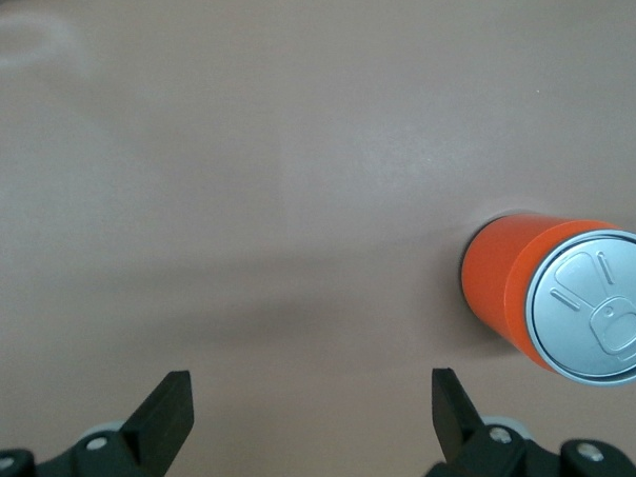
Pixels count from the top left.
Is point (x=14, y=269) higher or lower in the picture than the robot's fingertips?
higher
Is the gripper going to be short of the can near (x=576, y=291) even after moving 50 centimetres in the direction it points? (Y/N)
N
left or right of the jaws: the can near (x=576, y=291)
right
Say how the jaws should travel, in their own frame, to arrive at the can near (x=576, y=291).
right: 25.6 centimetres, down: 3.5 centimetres and forward: 24.7 centimetres
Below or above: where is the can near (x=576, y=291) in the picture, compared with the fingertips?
above
